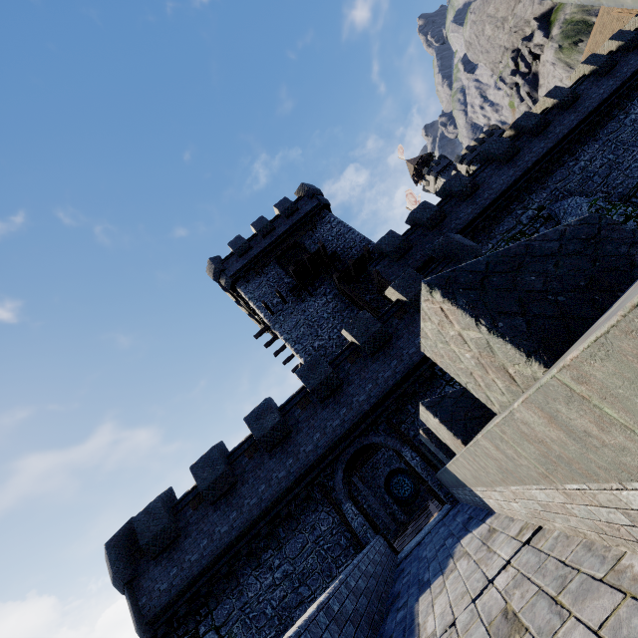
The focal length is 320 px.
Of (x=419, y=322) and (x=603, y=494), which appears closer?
(x=603, y=494)

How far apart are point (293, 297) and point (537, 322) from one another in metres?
21.5

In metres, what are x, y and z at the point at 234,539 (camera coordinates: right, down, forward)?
(-3.26, 8.55, 12.35)

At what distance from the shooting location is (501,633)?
2.59m

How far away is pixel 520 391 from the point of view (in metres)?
2.32

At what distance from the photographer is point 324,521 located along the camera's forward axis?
12250 millimetres

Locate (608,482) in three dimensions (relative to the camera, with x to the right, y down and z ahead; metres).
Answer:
(1.49, 0.84, 1.64)

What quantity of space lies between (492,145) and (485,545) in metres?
23.8

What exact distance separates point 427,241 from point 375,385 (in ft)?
34.6

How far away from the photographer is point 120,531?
13.6m

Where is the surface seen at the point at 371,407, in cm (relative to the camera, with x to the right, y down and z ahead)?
(217, 366, 1322)

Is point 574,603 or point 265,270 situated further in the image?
point 265,270

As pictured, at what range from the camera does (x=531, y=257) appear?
2238 mm

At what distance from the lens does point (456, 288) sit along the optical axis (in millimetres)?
2285

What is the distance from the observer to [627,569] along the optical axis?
201cm

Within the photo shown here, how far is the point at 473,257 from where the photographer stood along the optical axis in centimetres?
1472

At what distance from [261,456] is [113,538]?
7.02 meters

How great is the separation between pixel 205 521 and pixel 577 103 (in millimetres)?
32721

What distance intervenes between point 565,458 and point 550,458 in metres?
0.19

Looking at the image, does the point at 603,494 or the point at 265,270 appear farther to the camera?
the point at 265,270

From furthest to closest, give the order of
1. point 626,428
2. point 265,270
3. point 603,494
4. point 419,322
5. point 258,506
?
point 265,270 > point 419,322 > point 258,506 > point 603,494 > point 626,428

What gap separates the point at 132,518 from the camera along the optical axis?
1409cm

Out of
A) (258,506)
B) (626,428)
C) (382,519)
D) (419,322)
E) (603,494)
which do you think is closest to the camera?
(626,428)
